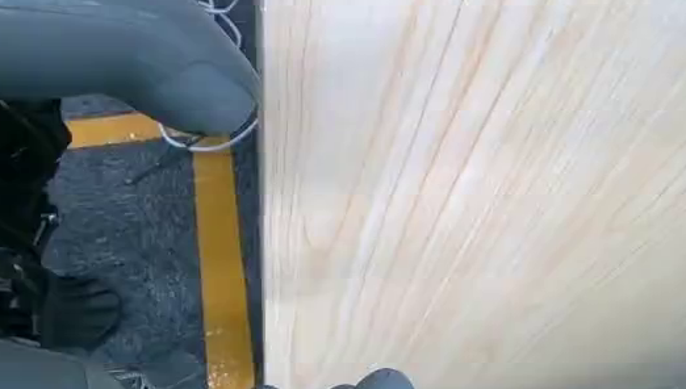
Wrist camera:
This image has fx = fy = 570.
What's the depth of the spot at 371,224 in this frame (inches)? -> Around 10.8 inches.
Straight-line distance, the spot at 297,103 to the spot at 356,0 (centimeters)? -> That's roughly 4.2 centimeters.
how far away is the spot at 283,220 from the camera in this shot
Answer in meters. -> I'd estimate 0.255 meters.
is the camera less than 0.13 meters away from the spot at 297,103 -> nope
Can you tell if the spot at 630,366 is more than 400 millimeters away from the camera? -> yep
